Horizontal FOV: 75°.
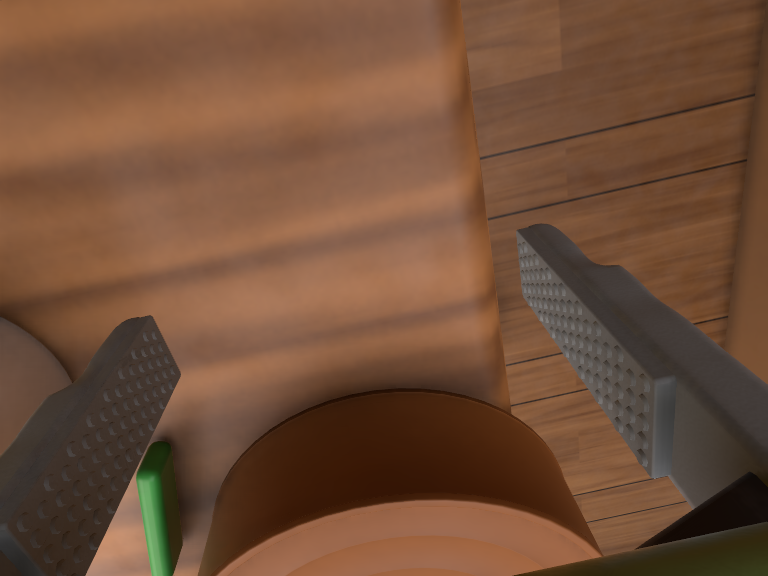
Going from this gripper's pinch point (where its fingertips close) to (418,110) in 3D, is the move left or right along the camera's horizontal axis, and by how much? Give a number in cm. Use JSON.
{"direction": "right", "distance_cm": 2.4}

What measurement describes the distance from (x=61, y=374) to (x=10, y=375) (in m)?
0.02

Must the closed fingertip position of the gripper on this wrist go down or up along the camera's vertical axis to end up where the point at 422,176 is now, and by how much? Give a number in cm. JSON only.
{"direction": "up", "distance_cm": 4.5}

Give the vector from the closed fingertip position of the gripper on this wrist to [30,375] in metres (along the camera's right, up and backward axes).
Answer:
(-0.117, -0.027, -0.037)

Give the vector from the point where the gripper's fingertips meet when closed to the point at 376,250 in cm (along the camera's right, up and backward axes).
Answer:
(1.0, 1.9, -4.4)

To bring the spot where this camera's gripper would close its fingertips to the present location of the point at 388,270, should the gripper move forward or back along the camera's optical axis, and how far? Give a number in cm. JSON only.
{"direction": "forward", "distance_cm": 4.8}

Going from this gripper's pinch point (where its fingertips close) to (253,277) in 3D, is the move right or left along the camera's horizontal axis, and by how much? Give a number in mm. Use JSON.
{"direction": "left", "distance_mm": 37}

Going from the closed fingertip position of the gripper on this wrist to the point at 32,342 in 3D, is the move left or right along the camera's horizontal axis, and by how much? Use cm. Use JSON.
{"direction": "left", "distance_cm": 12.2}

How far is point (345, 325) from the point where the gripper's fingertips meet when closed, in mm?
59

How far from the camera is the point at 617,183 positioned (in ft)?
3.44

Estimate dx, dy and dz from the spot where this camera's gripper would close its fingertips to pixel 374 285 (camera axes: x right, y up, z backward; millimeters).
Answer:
(9, 6, -51)

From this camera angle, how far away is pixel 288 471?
19.3 cm

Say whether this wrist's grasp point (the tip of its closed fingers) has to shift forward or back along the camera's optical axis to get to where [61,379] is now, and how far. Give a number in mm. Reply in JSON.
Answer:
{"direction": "forward", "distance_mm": 52}

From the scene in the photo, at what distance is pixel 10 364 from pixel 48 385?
16 mm

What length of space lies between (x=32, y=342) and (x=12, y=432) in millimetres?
38

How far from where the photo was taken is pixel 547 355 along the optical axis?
1235 mm

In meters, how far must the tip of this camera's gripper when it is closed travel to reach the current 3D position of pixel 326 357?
0.07

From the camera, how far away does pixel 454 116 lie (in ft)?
0.56

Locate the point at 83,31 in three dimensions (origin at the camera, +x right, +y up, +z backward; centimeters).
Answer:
(-9.0, 7.7, -15.1)

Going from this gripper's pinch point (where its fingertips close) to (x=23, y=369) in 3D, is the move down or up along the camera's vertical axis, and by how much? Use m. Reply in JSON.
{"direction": "down", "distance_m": 0.024}
